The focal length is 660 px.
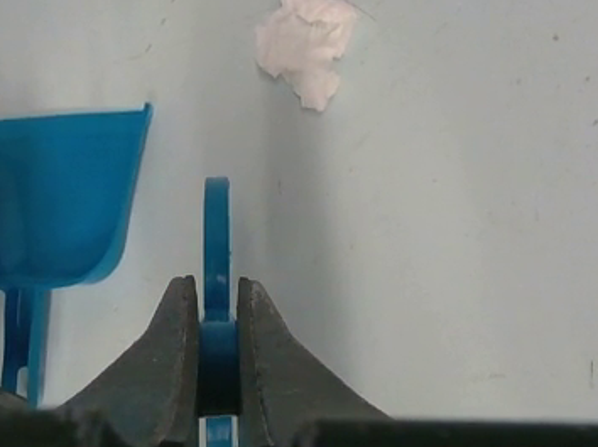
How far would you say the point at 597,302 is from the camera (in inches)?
12.68

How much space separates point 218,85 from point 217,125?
2.5cm

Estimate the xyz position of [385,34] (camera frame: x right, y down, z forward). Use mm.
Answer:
(47, -104, 371)

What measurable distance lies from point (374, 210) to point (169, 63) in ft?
0.507

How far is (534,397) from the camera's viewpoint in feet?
1.047

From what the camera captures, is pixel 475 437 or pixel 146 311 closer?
pixel 475 437

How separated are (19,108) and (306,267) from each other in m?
0.218

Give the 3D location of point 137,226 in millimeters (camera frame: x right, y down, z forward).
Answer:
(-94, 2, 378)

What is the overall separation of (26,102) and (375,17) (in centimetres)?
22.5

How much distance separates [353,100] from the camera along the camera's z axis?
367 millimetres

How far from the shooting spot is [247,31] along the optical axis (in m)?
0.389

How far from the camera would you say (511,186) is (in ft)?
1.118

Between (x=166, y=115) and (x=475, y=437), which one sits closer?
(x=475, y=437)

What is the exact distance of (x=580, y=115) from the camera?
341mm

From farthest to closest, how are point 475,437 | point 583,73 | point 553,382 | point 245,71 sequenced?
point 245,71 → point 583,73 → point 553,382 → point 475,437

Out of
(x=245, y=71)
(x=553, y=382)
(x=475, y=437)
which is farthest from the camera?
(x=245, y=71)

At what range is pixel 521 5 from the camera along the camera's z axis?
1.176 feet

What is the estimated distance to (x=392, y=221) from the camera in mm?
349

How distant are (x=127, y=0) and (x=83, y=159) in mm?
108

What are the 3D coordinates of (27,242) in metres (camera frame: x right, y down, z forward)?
(-0.165, 0.011, 0.388)

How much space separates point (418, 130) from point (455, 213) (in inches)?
1.90

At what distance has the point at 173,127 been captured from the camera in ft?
1.267

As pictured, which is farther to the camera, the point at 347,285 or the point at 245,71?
the point at 245,71
